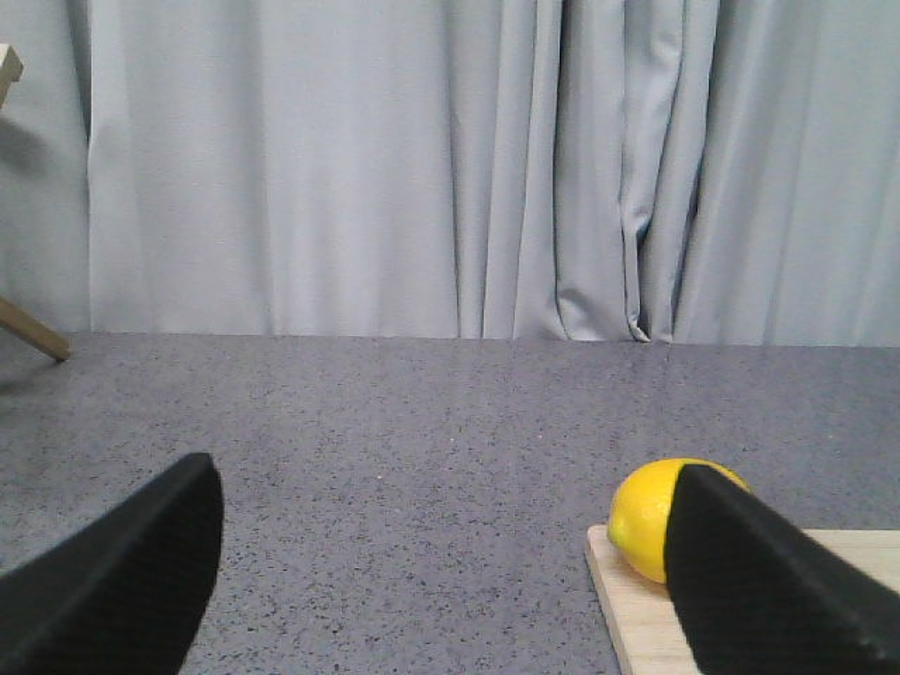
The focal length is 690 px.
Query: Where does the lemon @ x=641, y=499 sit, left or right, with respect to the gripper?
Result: right
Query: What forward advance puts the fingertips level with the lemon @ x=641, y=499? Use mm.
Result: 219mm
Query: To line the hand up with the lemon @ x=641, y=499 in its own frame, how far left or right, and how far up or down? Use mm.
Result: right 107mm, down 157mm
